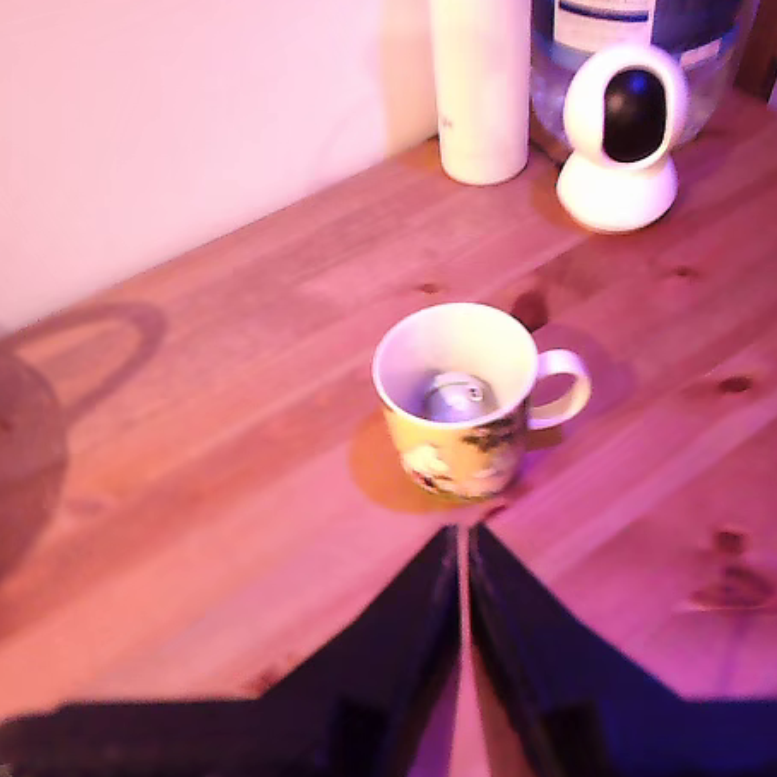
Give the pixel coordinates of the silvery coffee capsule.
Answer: column 457, row 397
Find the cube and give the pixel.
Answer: The camera can't see the cube from here.
